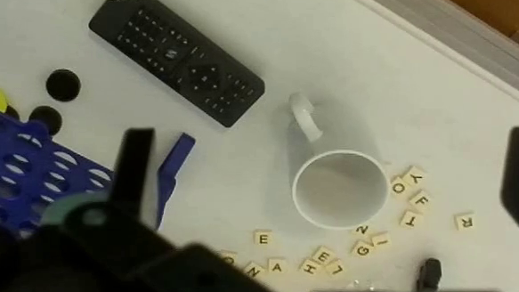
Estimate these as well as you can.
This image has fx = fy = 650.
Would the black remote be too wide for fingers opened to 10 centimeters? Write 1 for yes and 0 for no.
0
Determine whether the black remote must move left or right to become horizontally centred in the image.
right
